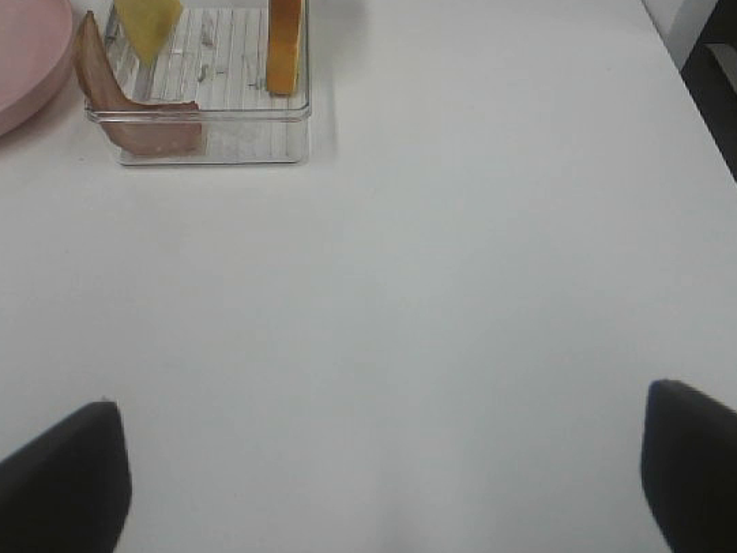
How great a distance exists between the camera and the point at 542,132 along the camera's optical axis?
0.476 meters

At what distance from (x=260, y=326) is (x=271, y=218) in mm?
77

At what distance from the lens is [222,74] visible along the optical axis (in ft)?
1.625

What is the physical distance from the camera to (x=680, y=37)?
1.872 feet

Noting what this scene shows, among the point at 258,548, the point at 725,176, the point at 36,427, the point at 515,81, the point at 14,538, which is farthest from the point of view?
the point at 515,81

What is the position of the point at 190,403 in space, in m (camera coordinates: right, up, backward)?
(-0.091, -0.065, -0.353)

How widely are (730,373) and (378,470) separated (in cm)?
20.2

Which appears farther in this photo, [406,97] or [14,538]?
[406,97]

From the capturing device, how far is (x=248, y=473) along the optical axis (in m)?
0.334

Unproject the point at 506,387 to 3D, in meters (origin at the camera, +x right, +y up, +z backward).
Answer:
(0.074, -0.059, -0.365)

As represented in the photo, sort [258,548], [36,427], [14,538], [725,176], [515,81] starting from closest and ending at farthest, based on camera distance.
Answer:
1. [14,538]
2. [258,548]
3. [36,427]
4. [725,176]
5. [515,81]

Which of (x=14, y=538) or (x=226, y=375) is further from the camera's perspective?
(x=226, y=375)

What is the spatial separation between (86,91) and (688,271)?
1.215ft

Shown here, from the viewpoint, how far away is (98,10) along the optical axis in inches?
20.83

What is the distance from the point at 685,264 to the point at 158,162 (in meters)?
0.337

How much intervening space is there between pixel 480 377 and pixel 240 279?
147mm

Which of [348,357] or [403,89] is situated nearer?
[348,357]

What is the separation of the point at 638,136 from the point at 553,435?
239 millimetres

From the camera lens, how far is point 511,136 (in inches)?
18.59

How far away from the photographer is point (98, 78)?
1.329 ft

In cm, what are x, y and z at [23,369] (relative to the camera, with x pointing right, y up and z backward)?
(-17.9, -4.8, -36.0)

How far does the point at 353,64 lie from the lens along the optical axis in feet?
1.667

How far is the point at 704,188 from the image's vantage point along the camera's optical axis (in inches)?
17.79
